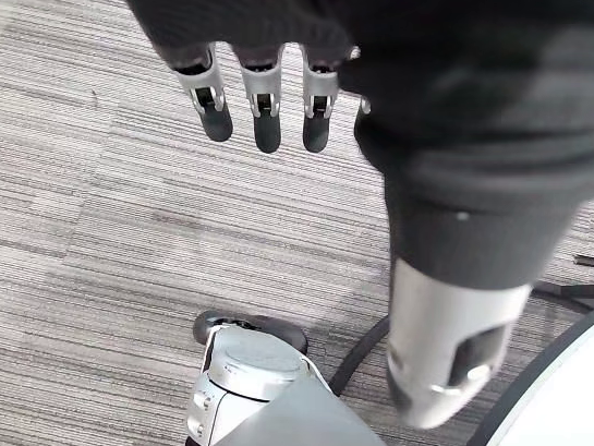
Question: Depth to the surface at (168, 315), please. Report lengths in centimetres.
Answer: 55 centimetres

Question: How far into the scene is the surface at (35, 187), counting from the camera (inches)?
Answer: 22 inches

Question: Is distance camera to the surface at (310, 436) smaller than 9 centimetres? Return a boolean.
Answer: False

